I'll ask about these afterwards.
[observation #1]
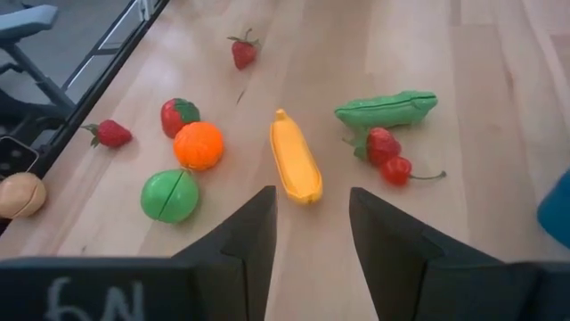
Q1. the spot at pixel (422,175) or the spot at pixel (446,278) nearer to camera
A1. spot at pixel (446,278)

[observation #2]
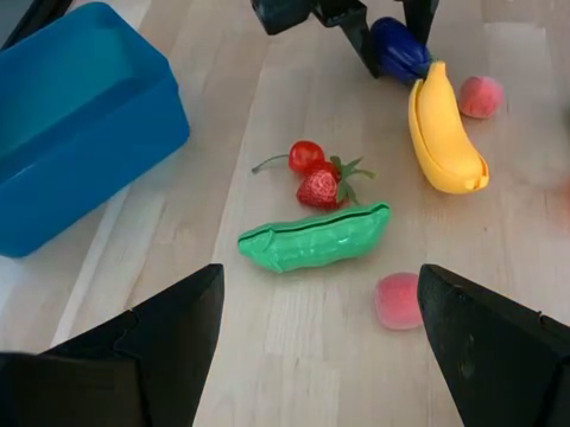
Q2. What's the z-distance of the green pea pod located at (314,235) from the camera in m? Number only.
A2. 0.224

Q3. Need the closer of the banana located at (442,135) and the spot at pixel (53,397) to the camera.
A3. spot at pixel (53,397)

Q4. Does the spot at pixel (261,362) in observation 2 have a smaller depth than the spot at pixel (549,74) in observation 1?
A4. yep

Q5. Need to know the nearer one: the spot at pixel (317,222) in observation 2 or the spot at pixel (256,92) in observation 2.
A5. spot at pixel (317,222) in observation 2

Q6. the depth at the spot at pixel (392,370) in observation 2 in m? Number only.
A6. 0.205

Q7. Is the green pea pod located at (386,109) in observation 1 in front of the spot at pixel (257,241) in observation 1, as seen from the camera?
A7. nope

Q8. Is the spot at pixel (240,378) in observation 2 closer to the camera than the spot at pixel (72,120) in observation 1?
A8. yep

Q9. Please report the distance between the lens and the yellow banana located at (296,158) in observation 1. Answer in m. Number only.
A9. 0.258

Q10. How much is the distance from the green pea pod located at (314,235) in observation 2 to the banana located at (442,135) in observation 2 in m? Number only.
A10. 0.103

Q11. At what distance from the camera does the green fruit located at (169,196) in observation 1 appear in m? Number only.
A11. 0.253

